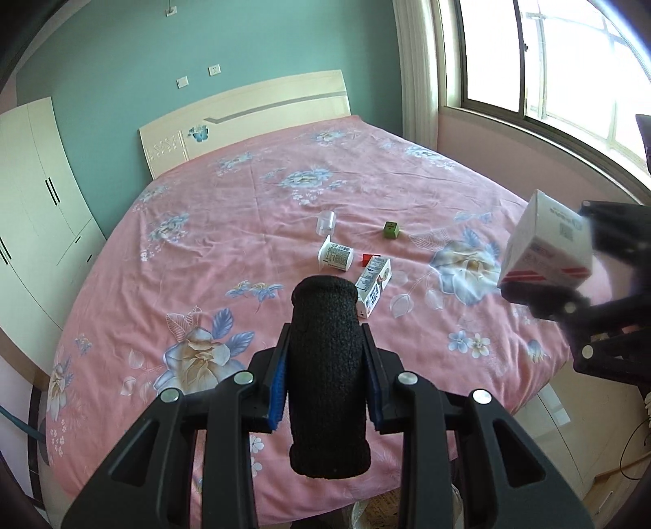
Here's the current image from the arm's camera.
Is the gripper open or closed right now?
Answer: The gripper looks open, with nothing held between its jaws.
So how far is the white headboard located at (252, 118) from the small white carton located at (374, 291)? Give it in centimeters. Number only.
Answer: 187.3
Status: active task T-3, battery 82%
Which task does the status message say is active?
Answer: The active task is T-3.
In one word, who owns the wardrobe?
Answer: Unknown
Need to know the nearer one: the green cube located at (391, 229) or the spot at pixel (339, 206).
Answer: green cube located at (391, 229)
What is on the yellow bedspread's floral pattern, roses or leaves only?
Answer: The bedspread is actually pink, and its pattern has both flowers and leaves.
